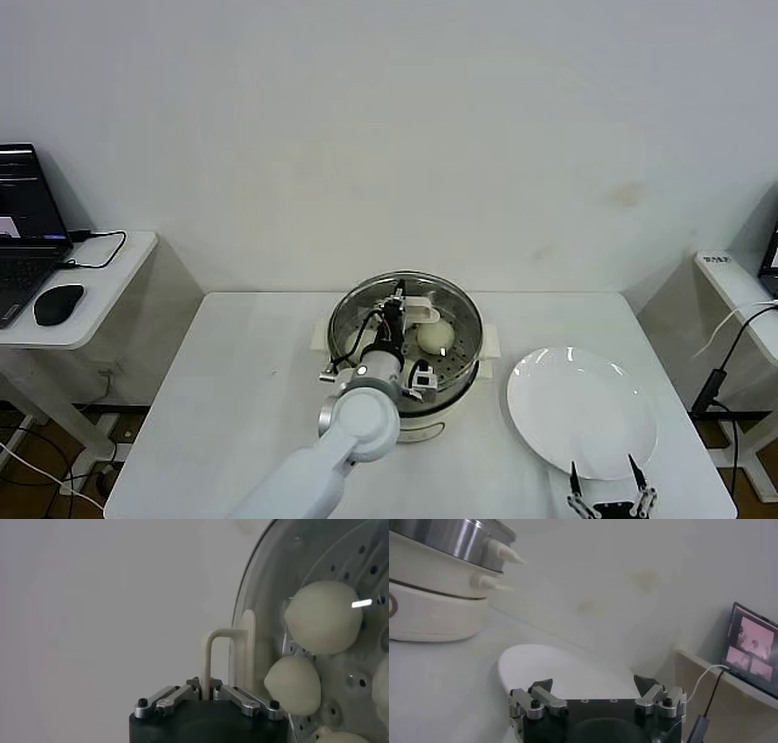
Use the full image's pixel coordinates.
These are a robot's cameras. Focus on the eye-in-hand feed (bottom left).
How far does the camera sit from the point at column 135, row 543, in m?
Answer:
0.503
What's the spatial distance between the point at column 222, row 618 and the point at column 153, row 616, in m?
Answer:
0.172
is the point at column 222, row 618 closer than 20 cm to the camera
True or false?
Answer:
False
